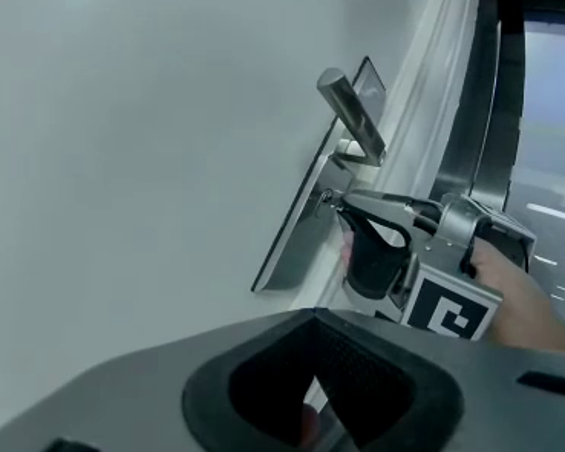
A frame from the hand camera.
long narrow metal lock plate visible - yes
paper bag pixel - not in view
